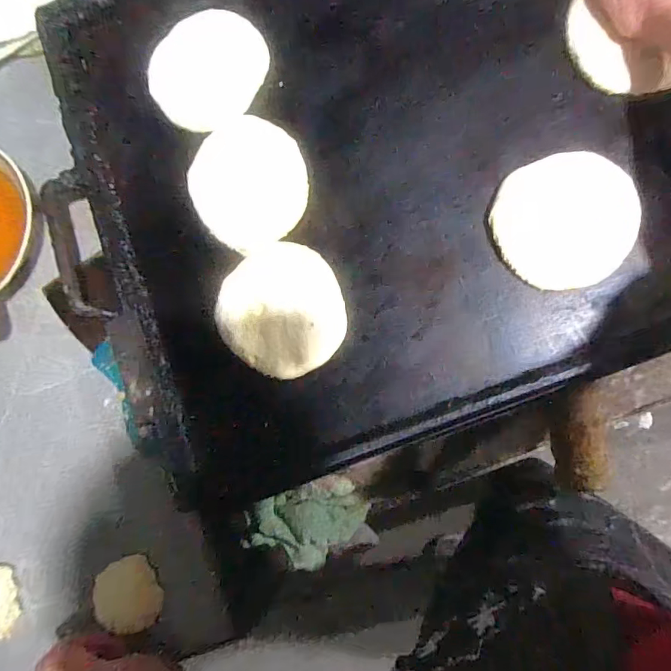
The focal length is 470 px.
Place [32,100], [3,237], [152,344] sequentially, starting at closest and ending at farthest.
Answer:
[152,344] < [3,237] < [32,100]

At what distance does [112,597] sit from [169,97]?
1.498 feet

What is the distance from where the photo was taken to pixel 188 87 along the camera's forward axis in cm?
45.5

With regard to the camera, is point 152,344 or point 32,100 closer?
point 152,344

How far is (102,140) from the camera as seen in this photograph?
1.496 ft

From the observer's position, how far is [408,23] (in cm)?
44.9

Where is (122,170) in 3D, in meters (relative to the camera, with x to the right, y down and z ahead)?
(-0.204, -0.161, 0.462)

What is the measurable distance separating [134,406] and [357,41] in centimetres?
41.1

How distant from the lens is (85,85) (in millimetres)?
459

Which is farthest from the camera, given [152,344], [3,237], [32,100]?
[32,100]

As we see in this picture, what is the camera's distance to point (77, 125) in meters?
0.45

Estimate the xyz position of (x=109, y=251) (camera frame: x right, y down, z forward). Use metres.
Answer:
(-0.204, -0.078, 0.441)

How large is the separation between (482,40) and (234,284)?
342mm

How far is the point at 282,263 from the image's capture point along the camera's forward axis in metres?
0.44

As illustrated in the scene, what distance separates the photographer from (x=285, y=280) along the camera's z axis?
43.2 cm

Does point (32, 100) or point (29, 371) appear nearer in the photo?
point (29, 371)

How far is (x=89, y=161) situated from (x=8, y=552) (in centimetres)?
38.2

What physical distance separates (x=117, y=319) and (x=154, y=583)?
242 mm

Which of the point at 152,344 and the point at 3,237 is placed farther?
the point at 3,237

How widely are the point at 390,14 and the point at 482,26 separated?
0.09 m

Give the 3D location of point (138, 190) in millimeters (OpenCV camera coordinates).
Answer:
(-189, -142, 464)

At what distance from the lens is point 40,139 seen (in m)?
0.59

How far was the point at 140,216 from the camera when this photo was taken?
46.3cm
